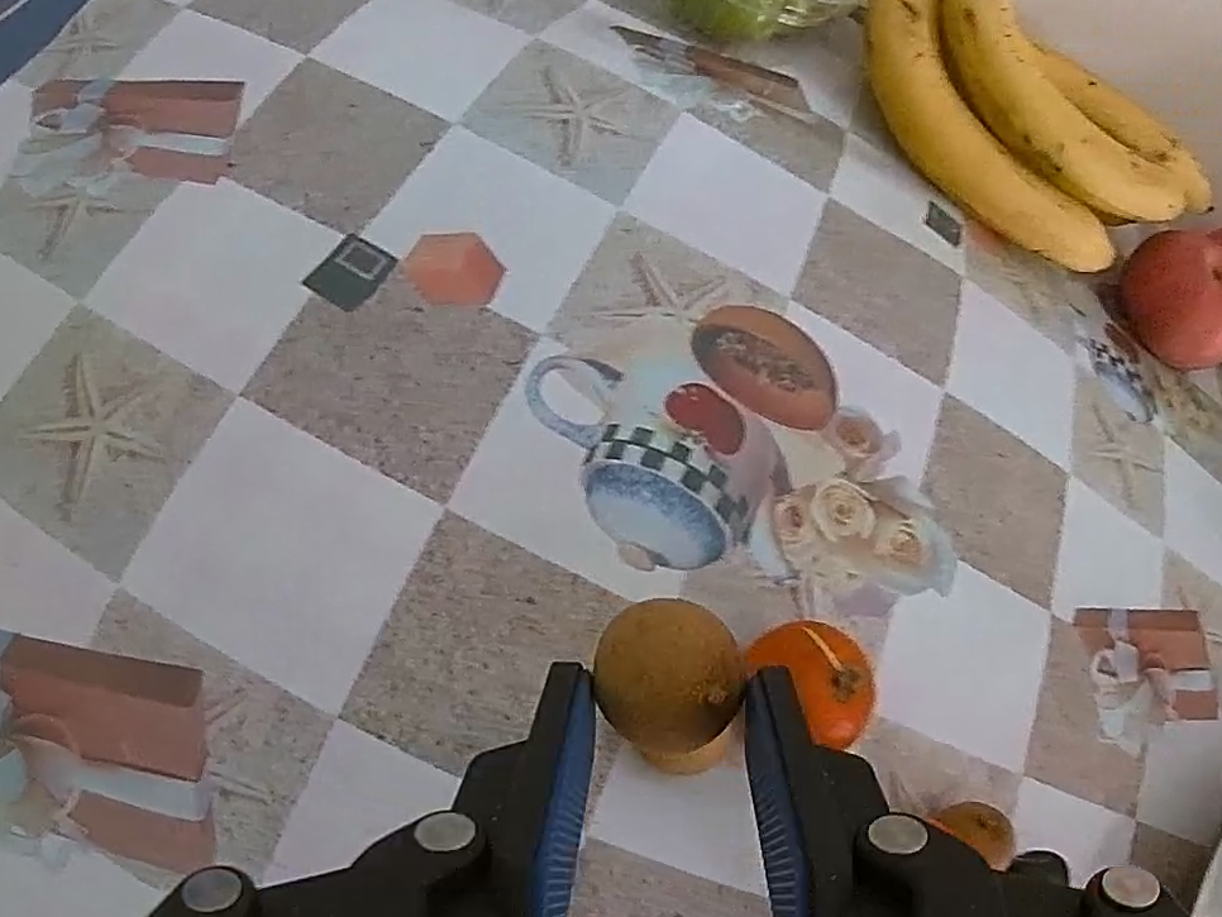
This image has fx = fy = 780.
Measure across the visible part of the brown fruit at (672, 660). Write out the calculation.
True size ~ 2.7 cm
Edge pixels: (644, 755), (690, 602)
Apparent size = sqrt((690 - 644)**2 + (755 - 602)**2) = 160 px
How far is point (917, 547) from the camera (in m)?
0.24
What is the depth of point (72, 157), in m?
0.19
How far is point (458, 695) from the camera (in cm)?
18.1
